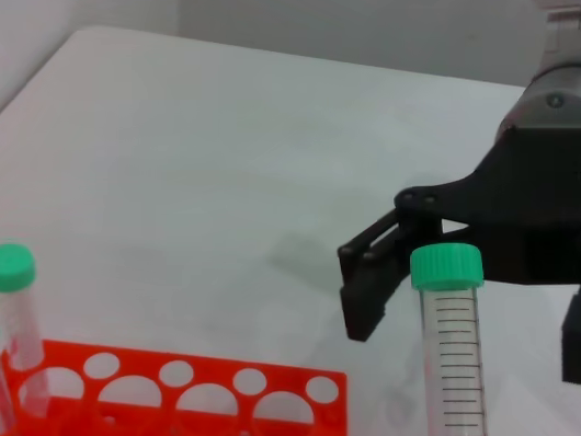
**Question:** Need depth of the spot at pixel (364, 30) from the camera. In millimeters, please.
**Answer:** 1131 mm

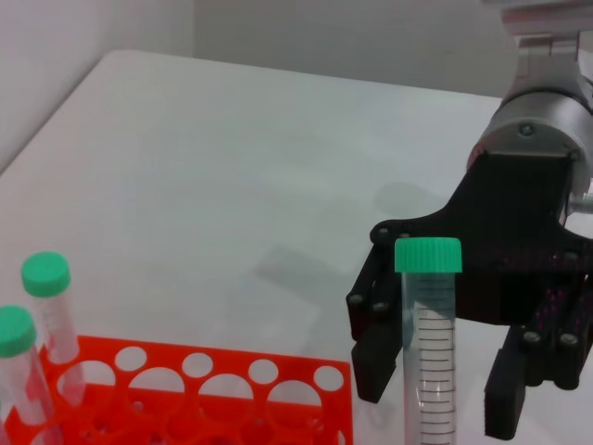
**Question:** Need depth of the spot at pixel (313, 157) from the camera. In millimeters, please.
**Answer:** 650 mm

